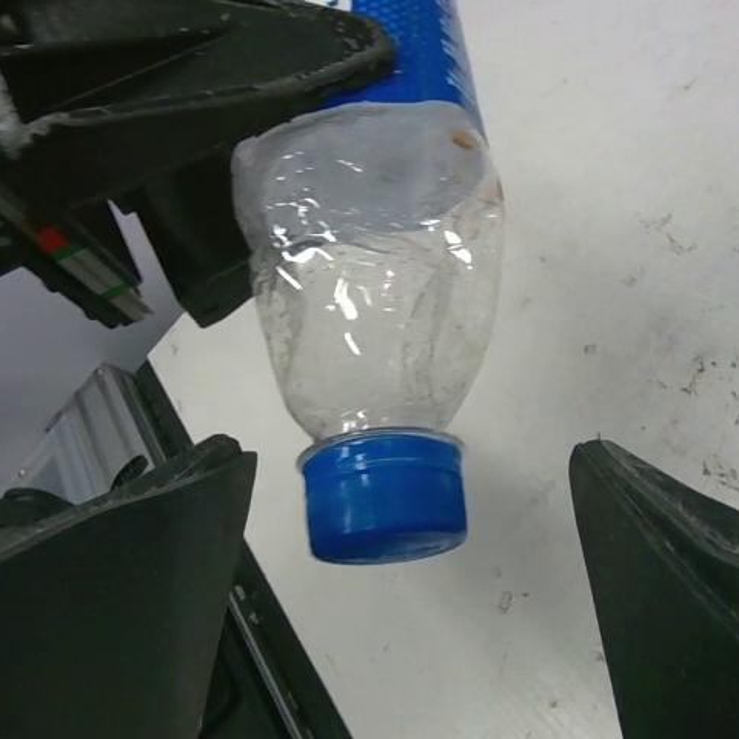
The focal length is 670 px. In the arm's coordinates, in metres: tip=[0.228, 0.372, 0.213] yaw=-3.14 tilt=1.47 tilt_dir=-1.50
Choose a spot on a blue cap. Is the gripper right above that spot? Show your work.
Blue cap: pixel (385, 484)
Going straight down, the gripper lands at: (409, 450)
Gap right in the picture ≈ 0.009 m (measured parallel to the ground, though from here the point appears left of the landing spot)
Gap up in the picture ≈ -0.019 m
Picture right, in the arm's axes = (cos(yaw), sin(yaw)) = (cos(-3.14), sin(-3.14)) = (-1.000, -0.002)
Picture up, in the arm's axes = (-sin(yaw), cos(yaw)) = (0.002, -1.000)
Move = gap right × picture right + gap up × picture up = 0.009 × (-1.000, -0.002) + (-0.019) × (0.002, -1.000) = (-0.009, 0.019) m
Goal = tip + move = (0.228, 0.372) + (-0.009, 0.019) = (0.219, 0.391) m
Length of the move = √((-0.009)² + 0.019²) = 0.021 m
Lined up (within 0.02 m)? 0.021 ≥ 0.02, so no
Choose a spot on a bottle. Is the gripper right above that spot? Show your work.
Bottle: pixel (367, 185)
Going straight down, the gripper lands at: (409, 450)
Gap right in the picture ≈ 0.012 m (measured parallel to the ground, though from here the point appears left of the landing spot)
Gap up in the picture ≈ 0.042 m
Picture right, in the arm's axes = (cos(yaw), sin(yaw)) = (cos(-3.14), sin(-3.14)) = (-1.000, -0.002)
Picture up, in the arm's axes = (-sin(yaw), cos(yaw)) = (0.002, -1.000)
Move = gap right × picture right + gap up × picture up = 0.012 × (-1.000, -0.002) + 0.042 × (0.002, -1.000) = (-0.012, -0.042) m
Goal = tip + move = (0.228, 0.372) + (-0.012, -0.042) = (0.216, 0.330) m
Length of the move = √((-0.012)² + (-0.042)²) = 0.044 m
Lined up (within 0.02 m)? 0.044 ≥ 0.02, so no
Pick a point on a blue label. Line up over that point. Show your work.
Blue label: pixel (434, 77)
Going straight down, the gripper lands at: (409, 450)
Gap right in the picture ≈ 0.026 m
Gap up in the picture ≈ 0.075 m
Picture right, in the arm's axes = (cos(yaw), sin(yaw)) = (cos(-3.14), sin(-3.14)) = (-1.000, -0.002)
Picture up, in the arm's axes = (-sin(yaw), cos(yaw)) = (0.002, -1.000)
Move = gap right × picture right + gap up × picture up = 0.026 × (-1.000, -0.002) + 0.075 × (0.002, -1.000) = (-0.026, -0.075) m
Goal = tip + move = (0.228, 0.372) + (-0.026, -0.075) = (0.202, 0.297) m
Length of the move = √((-0.026)² + (-0.075)²) = 0.079 m
Lined up before moving (within 0.02 m)? 0.079 ≥ 0.02, so no
